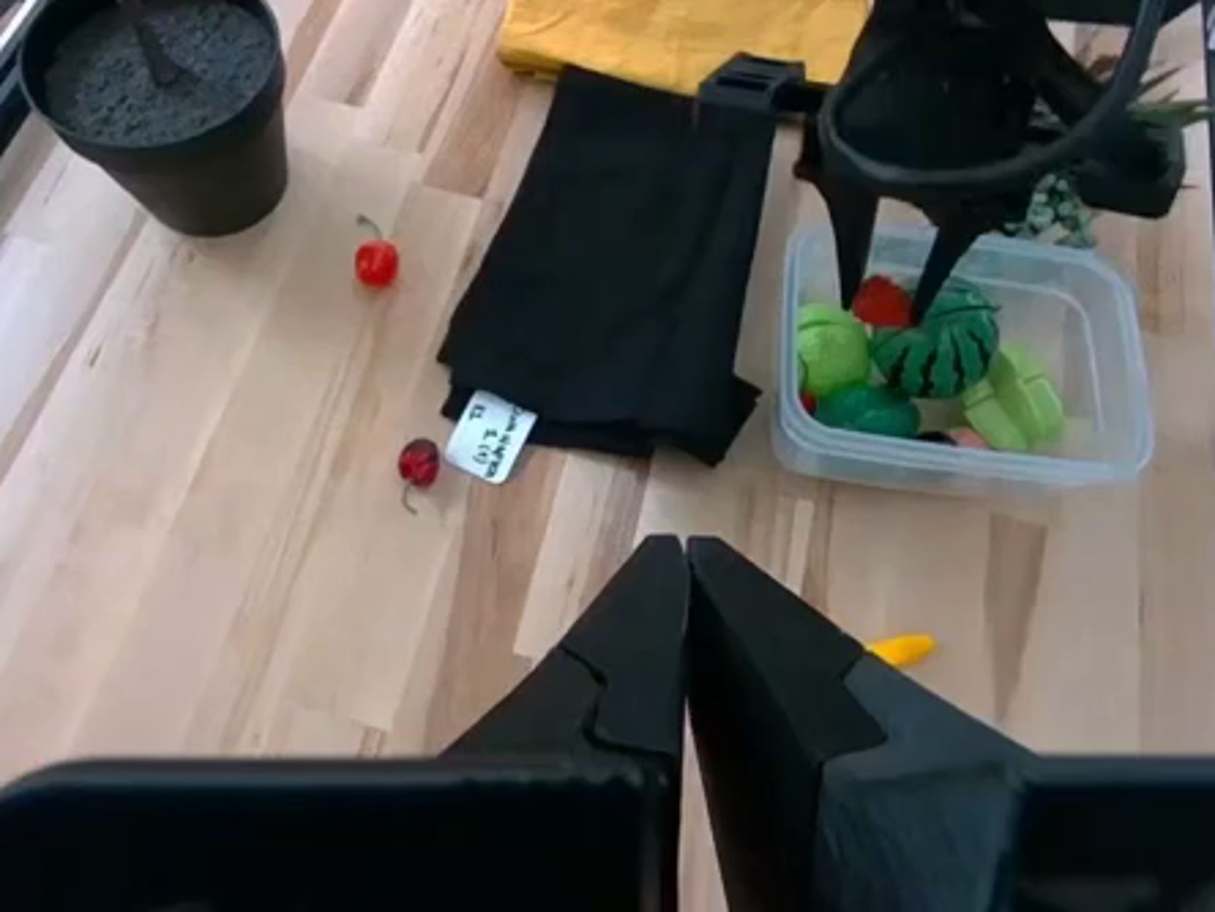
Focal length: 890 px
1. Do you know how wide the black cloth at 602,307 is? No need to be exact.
15 cm
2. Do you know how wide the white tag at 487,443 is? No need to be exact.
3 cm
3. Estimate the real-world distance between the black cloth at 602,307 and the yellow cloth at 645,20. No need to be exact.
22 cm
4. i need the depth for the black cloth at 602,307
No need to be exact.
49 cm
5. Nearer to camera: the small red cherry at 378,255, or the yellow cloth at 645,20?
the small red cherry
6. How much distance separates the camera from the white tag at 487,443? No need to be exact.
46 cm
